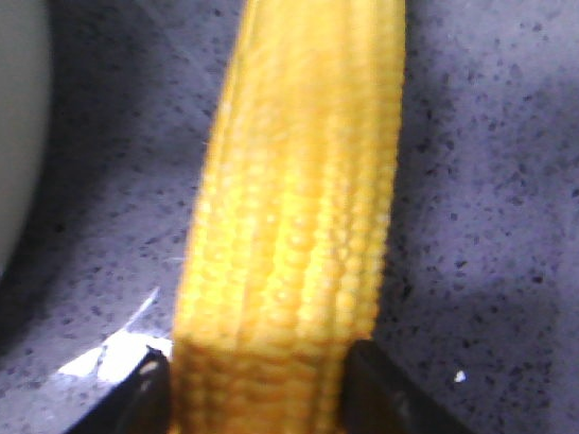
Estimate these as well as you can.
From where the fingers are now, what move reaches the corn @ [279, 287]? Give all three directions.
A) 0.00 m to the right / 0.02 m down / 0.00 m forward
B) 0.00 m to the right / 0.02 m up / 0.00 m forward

B)

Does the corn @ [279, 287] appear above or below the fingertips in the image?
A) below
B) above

B)

